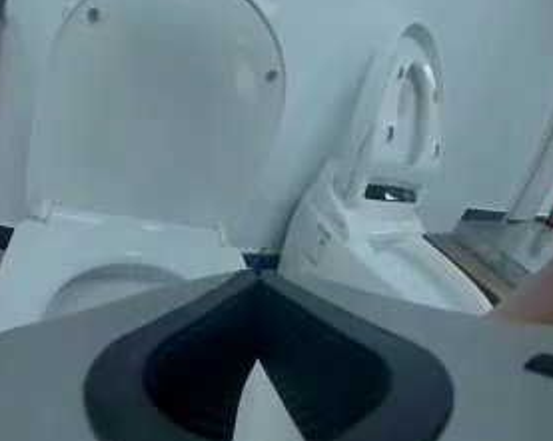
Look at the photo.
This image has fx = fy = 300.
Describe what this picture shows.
A gripper with dark, ridged jaws is in front of two white toilets with their lids up, standing by a pale wall.
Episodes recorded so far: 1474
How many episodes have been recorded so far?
1474 episodes
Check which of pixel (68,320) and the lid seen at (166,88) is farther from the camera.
lid seen at (166,88)
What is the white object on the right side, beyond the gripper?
A toilet with its lid raised.
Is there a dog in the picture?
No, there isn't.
